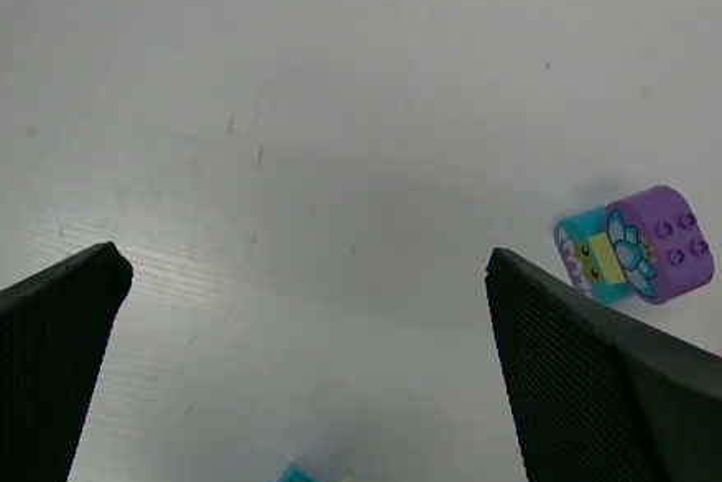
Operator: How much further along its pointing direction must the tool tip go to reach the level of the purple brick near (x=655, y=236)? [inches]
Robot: Roughly 4.8 in ahead of the tips.
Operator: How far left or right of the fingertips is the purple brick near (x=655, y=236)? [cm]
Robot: About 18.6 cm to the right, I think.
